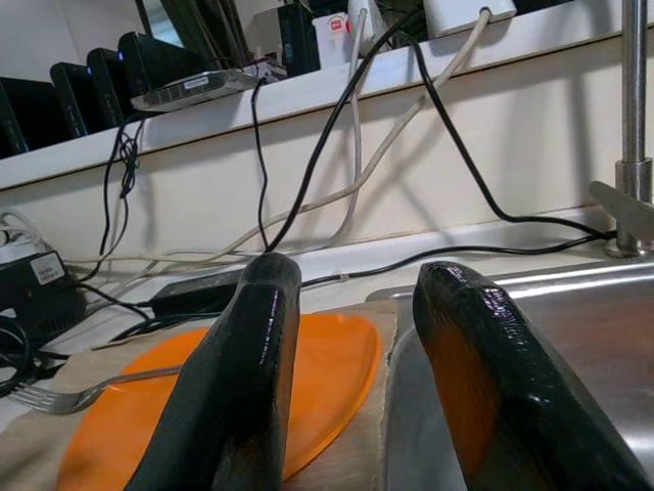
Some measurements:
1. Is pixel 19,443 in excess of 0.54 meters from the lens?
Nope.
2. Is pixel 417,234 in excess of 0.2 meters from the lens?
Yep.
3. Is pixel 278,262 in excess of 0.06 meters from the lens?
Yep.
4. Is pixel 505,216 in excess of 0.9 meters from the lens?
Nope.
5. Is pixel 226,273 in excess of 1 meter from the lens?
Nope.
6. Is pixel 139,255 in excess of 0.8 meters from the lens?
Nope.
